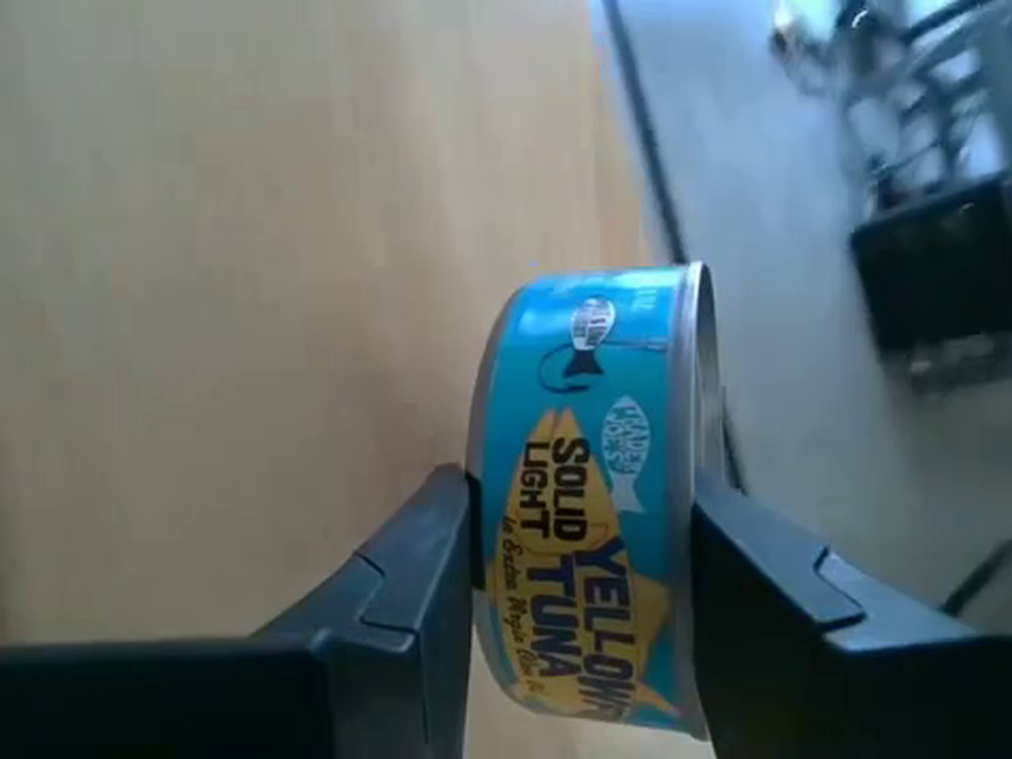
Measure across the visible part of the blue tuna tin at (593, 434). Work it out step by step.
Actual size: about 6.8 cm
Opposite edges: (593, 273), (593, 719)
Apparent size = 719 - 273 = 446 px
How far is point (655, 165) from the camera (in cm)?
185.3
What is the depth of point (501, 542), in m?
0.096
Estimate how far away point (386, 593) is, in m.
0.066
